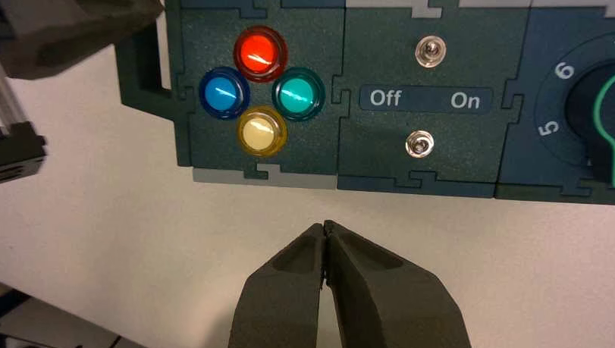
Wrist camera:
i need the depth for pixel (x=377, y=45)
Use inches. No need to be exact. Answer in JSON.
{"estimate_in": 7}
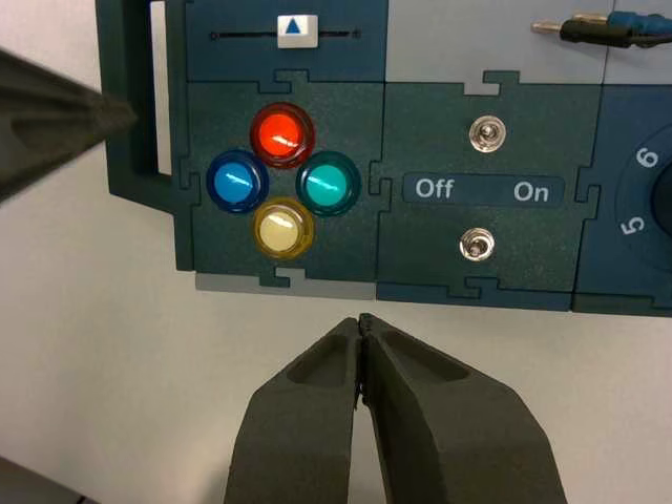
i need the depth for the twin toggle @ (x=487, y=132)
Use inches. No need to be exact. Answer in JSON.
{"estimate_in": 8}
